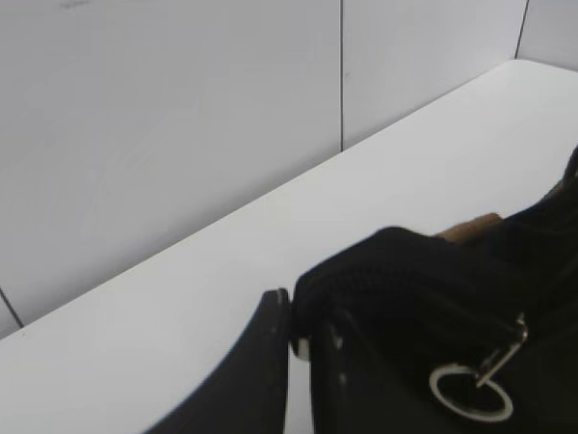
less depth (pixel (86,176) vs pixel (160,387)) = pixel (160,387)
pixel (144,409) observed depth = 34 cm
range to pixel (277,330) = 10 cm
